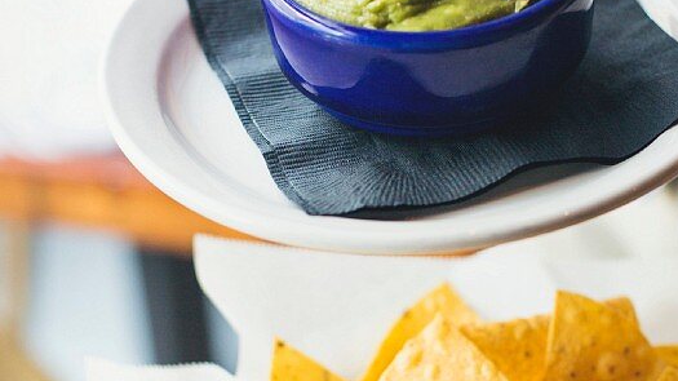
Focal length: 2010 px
Which of the two, the white plate at pixel <244, 190> or the white parchment paper, is further from the camera? the white parchment paper
Kindly provide the distance between the black napkin at pixel <451, 168> and the white parchment paper at pixel <345, 333>. A rough figure will do. about 0.18 m
Tell me the distance between the camera and the blue ceramic bowl. A rough figure will do. about 0.62 m
